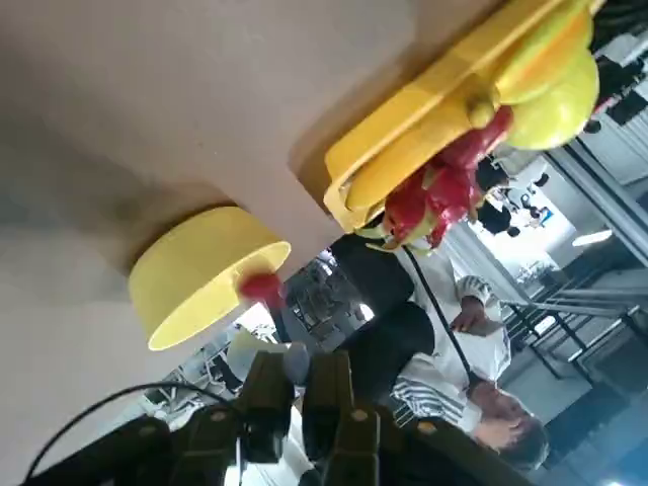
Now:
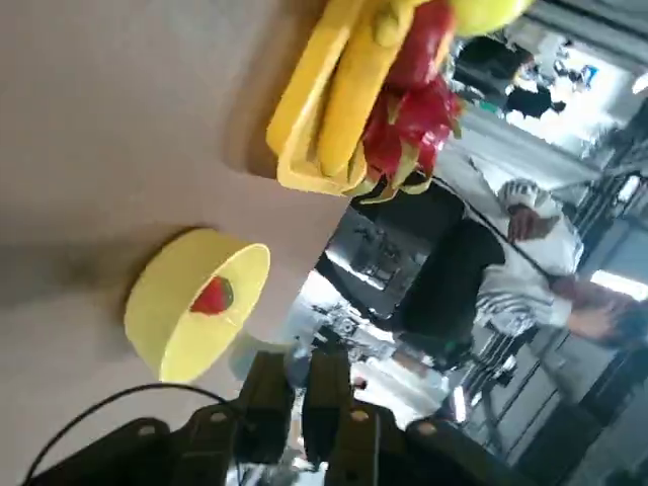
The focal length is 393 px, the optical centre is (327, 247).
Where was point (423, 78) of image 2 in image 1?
[465, 163]
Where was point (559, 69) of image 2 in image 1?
[524, 200]
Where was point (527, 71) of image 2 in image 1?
[499, 191]
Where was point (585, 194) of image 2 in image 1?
[510, 315]
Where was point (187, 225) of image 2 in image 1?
[229, 201]
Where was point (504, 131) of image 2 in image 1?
[465, 234]
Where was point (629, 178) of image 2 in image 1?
[547, 316]
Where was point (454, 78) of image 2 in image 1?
hidden
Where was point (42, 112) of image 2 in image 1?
[213, 50]
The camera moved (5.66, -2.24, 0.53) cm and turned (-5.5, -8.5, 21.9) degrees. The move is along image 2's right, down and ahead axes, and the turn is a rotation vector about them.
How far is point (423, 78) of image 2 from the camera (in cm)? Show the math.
Same point in image 1: (465, 163)
Lens distortion: small
With the camera's turn undone = (465, 163) rotated by (5.5, 8.5, -21.9) degrees = (485, 55)
Shift in x = 485 − 423 = 62 px
Pixels from centre = 485 − 327 = 158 px
Depth = (focal length × move right − pixels from centre × move ahead) ÷ shift = (393 × 5.66 − 158 × 0.53) ÷ 62 = (2224.38 − 83.74) ÷ 62 = 2140.64 ÷ 62 = 34.5 cm
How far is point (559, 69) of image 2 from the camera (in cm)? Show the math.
Same point in image 1: (524, 200)
Lens distortion: small
With the camera's turn undone = (524, 200) rotated by (5.5, 8.5, -21.9) degrees = (564, 65)
Shift in x = 564 − 559 = 5 px, too small to triangulate
Depth by eye ≈ 536.4 cm
